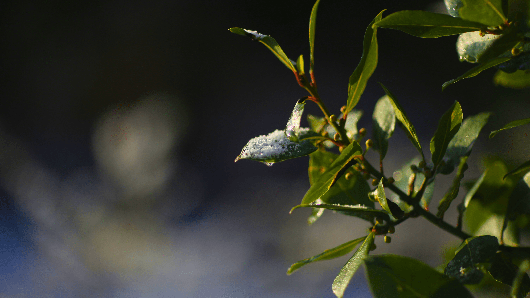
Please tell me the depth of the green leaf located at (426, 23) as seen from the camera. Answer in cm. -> 22.7 cm or so.
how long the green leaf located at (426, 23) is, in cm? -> I'd put the green leaf located at (426, 23) at 7.0 cm.
